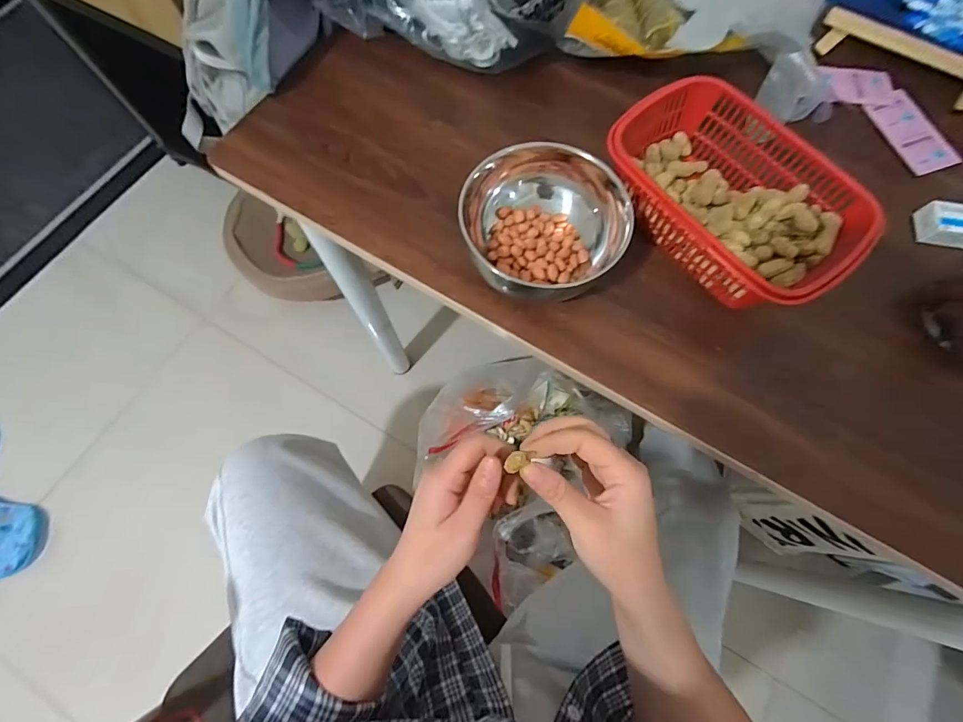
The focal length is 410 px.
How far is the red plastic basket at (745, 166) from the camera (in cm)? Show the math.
Opposite edges: (628, 109), (838, 284)
True size ~ 22.8 cm
Size in the image = sqrt((838 - 628)**2 + (284 - 109)**2) = 273 px
Distance = focal length * true size / size in the image = 410 * 22.8 / 273 = 34.2 cm
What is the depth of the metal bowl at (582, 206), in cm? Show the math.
Opposite edges: (458, 220), (634, 220)
True size ~ 14.2 cm
Size in the image = 634 - 458 = 176 px
Distance = focal length * true size / size in the image = 410 * 14.2 / 176 = 33.1 cm
